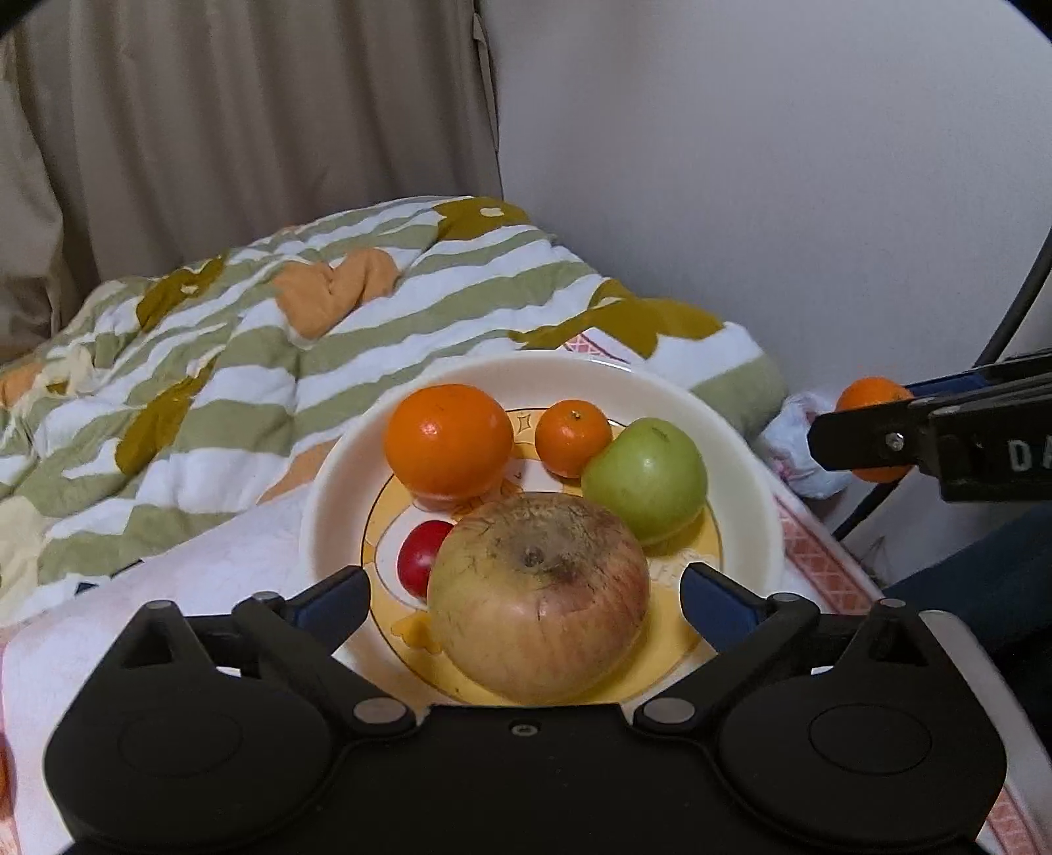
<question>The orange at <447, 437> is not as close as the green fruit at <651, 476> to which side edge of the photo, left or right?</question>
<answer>right</answer>
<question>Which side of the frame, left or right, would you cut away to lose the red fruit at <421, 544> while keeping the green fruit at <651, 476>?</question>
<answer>left</answer>
